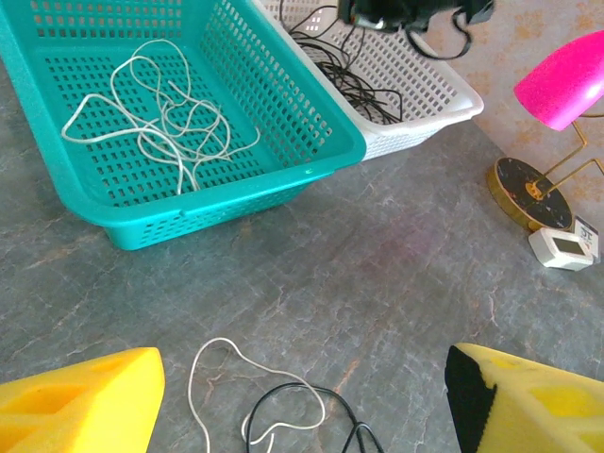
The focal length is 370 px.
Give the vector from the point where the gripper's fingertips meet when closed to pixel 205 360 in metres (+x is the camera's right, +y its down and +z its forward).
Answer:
(-0.075, 0.071, 0.202)

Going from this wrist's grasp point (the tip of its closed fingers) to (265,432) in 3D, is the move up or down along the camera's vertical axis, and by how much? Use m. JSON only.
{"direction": "down", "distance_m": 0.122}

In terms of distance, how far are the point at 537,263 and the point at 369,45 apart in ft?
1.408

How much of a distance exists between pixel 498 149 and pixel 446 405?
1.707 feet

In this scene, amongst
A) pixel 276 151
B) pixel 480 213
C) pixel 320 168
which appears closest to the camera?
pixel 320 168

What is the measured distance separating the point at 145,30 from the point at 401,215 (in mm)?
404

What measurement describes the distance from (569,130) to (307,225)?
1.822 feet

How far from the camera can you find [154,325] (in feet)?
0.974

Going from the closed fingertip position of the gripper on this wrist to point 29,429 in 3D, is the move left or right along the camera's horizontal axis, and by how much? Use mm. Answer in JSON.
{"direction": "left", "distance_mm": 44}

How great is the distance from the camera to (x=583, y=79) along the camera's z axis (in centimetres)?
42.0

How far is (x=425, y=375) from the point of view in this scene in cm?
36.1

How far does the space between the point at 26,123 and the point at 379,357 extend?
0.410m

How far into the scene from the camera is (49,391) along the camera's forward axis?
0.238ft

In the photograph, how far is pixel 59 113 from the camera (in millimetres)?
371

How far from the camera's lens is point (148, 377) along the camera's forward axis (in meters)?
0.088

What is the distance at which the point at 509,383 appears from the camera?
2.71 inches

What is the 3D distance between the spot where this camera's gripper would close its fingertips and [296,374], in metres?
0.240

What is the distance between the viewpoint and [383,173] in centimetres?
52.0

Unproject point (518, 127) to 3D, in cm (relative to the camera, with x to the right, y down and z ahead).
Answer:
(43.0, -19.4, 71.5)

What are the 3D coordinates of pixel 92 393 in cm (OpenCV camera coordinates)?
(-3.8, 3.1, 6.8)

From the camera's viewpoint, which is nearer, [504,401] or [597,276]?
[504,401]

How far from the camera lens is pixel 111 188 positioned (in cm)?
34.7

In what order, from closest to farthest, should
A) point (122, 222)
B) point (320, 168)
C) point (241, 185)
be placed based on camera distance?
point (122, 222) → point (241, 185) → point (320, 168)

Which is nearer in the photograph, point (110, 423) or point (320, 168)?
point (110, 423)

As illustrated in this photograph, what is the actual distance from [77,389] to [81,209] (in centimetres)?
17.4

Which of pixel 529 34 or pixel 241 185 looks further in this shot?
pixel 529 34

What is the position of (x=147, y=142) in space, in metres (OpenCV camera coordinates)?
(-0.158, -0.090, 0.391)
